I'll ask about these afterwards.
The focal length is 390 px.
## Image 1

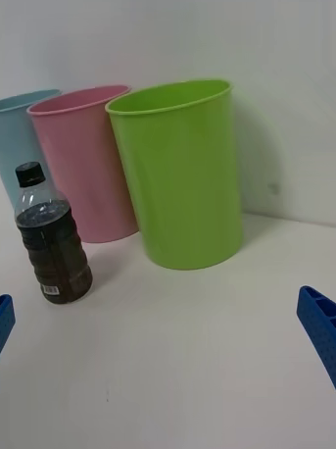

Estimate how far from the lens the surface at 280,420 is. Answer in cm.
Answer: 33.1 cm
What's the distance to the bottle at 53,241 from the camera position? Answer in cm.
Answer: 46.1 cm
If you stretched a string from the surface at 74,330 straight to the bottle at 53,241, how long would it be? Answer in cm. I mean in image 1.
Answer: 10.8 cm
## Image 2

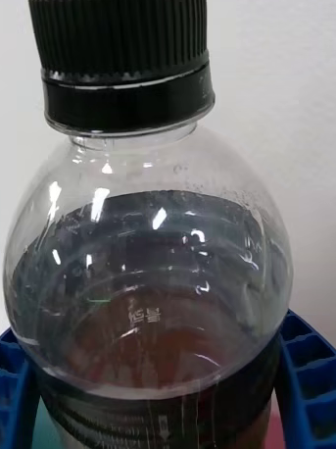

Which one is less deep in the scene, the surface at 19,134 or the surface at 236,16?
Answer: The surface at 236,16
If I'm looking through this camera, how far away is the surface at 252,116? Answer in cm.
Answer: 31.9 cm
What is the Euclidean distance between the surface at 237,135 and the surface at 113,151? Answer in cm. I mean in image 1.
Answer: 18.5 cm
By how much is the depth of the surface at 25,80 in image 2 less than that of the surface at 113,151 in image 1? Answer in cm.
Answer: 20.6 cm
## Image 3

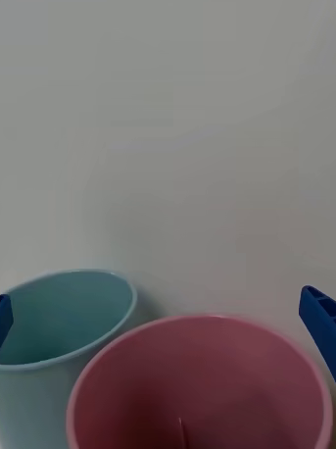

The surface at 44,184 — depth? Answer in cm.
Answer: 48.7 cm
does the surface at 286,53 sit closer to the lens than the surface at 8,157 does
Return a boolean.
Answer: True
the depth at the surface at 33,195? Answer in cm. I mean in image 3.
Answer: 51.5 cm
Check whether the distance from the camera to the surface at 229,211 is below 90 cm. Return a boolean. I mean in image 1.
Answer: True
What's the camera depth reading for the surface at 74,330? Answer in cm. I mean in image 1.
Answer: 46.1 cm
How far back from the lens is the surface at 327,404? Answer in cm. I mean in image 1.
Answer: 33.6 cm
